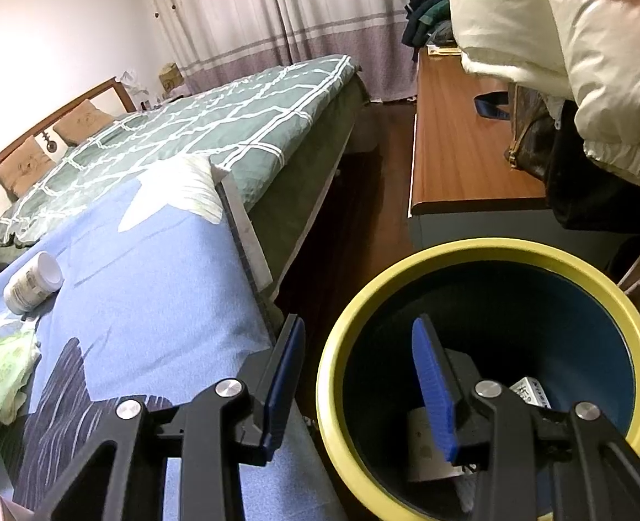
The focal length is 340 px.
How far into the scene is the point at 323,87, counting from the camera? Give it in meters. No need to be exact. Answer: 1.3
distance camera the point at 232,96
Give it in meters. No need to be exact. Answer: 1.7
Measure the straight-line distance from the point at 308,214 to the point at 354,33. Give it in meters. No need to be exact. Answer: 2.0
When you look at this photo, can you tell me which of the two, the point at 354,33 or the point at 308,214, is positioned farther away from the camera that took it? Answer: point at 354,33
